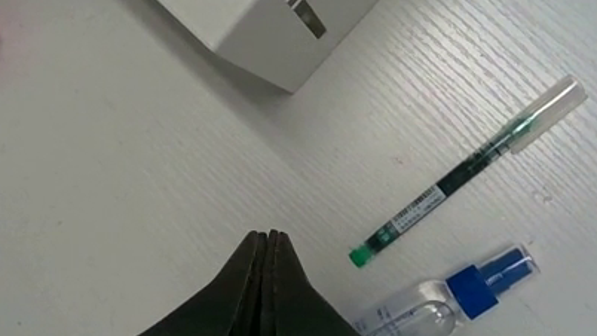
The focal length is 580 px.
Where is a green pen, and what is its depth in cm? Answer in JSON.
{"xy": [568, 94], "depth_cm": 28.4}
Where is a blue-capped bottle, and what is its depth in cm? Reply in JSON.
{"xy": [422, 314], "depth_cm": 30.0}
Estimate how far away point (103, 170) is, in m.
0.343
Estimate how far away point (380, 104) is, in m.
0.306
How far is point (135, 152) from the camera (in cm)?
33.8
